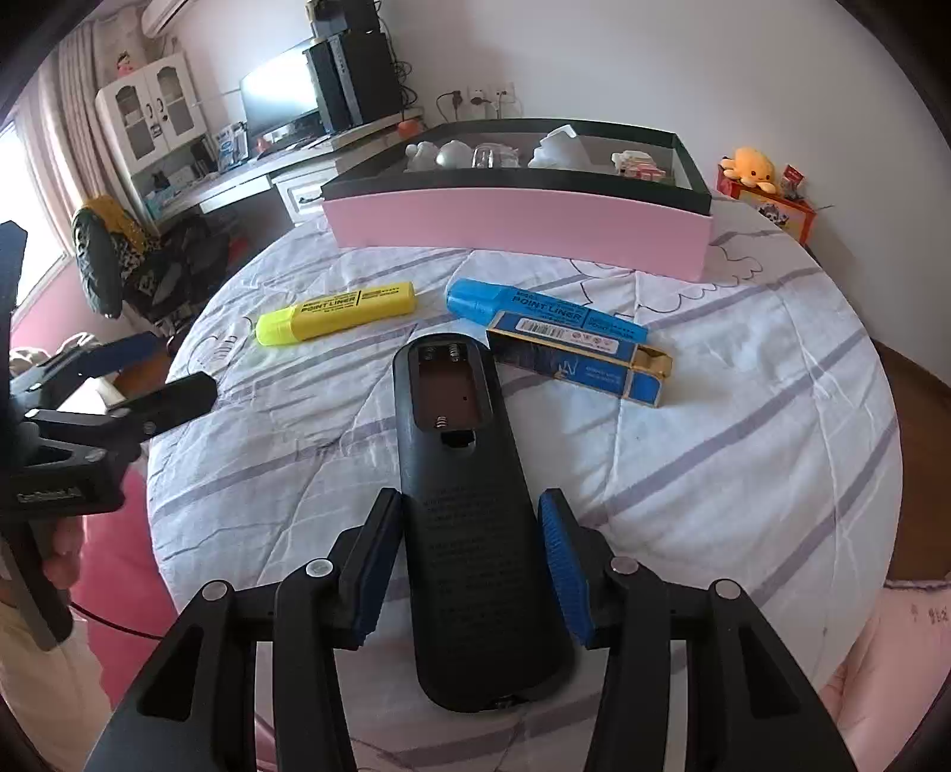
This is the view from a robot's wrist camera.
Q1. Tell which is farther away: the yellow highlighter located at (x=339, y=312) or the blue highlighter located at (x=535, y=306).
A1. Looks like the yellow highlighter.

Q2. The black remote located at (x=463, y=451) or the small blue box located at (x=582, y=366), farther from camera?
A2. I'd go with the small blue box.

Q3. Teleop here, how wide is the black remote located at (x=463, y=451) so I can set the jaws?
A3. About 39 millimetres across.

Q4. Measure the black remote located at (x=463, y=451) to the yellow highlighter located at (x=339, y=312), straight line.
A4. 122 millimetres or so.

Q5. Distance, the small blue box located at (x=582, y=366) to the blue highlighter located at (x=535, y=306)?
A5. 37 millimetres or so.

